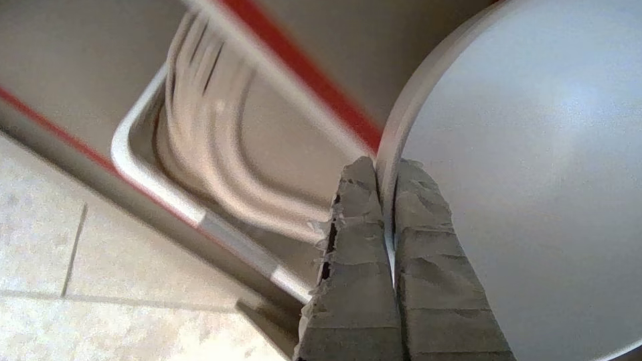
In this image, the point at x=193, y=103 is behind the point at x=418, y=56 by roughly 7.0 cm.
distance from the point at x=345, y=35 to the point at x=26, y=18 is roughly 43.1 cm
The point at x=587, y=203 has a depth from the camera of 15.6 cm.
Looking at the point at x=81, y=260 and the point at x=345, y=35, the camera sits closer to the point at x=345, y=35.
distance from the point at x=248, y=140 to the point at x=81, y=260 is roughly 42.5 cm
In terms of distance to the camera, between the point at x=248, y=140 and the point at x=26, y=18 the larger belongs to the point at x=26, y=18.
